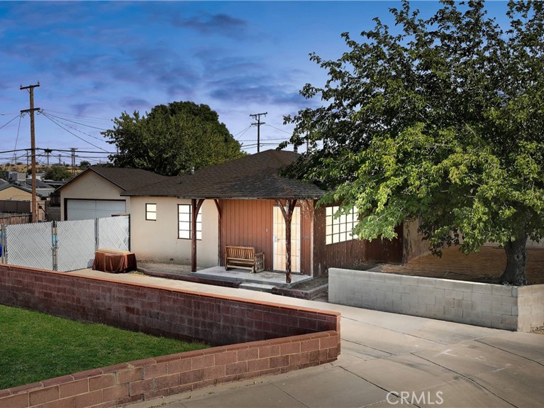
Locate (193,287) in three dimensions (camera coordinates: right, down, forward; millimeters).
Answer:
(-2315, 2453, 13661)

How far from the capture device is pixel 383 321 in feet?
32.8

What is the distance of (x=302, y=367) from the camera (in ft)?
22.7

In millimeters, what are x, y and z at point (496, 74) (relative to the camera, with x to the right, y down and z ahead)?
(5418, -3137, 11528)

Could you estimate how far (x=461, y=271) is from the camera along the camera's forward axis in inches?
626

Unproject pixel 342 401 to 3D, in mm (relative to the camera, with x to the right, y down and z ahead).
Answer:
(857, 2433, 5771)

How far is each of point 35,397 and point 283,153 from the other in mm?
16593

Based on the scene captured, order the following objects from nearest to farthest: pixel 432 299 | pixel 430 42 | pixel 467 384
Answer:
pixel 467 384 < pixel 432 299 < pixel 430 42

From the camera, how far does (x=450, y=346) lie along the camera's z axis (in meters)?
8.34

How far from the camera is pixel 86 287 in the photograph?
9748 mm

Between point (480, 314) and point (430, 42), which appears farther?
point (430, 42)

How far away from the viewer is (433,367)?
7.14m

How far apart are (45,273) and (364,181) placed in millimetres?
7845

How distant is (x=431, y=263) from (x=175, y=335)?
12065mm

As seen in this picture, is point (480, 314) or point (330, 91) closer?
point (480, 314)

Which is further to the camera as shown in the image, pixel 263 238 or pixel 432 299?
pixel 263 238

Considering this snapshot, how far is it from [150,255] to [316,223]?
276 inches

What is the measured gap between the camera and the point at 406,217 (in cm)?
1272

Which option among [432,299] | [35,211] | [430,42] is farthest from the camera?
[35,211]

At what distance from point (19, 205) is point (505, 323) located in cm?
3737

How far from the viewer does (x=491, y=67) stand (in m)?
11.5

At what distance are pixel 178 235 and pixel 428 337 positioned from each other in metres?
10.8

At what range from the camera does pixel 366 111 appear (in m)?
12.4
